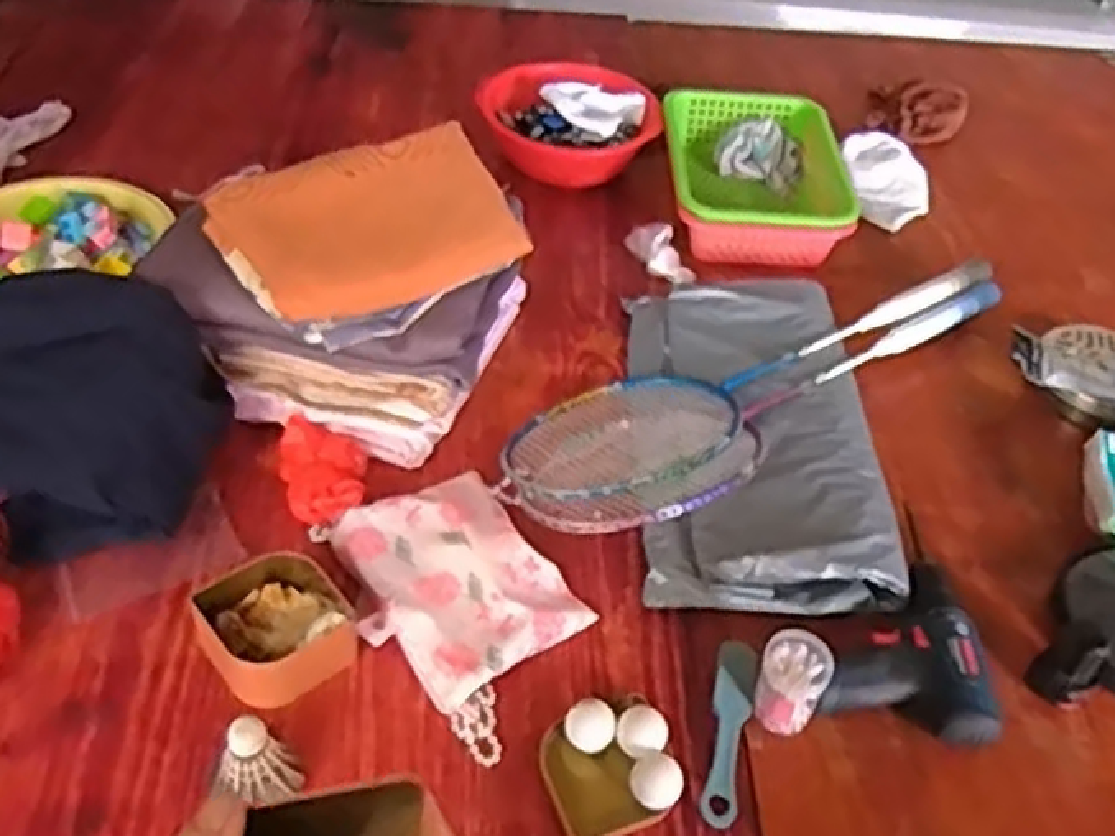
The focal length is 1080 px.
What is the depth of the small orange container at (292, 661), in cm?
88.0
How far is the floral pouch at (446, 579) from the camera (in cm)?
93.7
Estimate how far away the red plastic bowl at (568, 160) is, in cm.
146.0
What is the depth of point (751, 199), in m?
1.370
